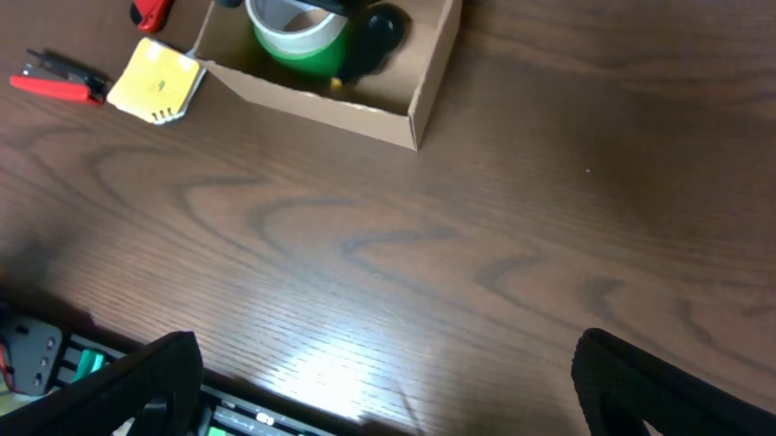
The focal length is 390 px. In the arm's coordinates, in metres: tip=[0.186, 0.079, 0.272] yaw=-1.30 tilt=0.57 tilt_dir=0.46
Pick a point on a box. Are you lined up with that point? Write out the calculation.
Box: pixel (361, 109)
Where the gripper would land: (421, 291)
Error right in the picture ≈ -0.041 m
Error up in the picture ≈ 0.142 m
Picture right, in the arm's axes = (cos(yaw), sin(yaw)) = (cos(-1.30), sin(-1.30)) = (0.267, -0.964)
Picture up, in the arm's axes = (-sin(yaw), cos(yaw)) = (0.964, 0.267)
Move = error right · picture right + error up · picture up = -0.041 · (0.267, -0.964) + 0.142 · (0.964, 0.267) = (0.126, 0.077) m
Goal = tip + move = (0.186, 0.079) + (0.126, 0.077) = (0.312, 0.156) m
Length of the move = √(0.126² + 0.077²) = 0.148 m
Lined up (within 0.02 m)? 0.148 ≥ 0.02, so no
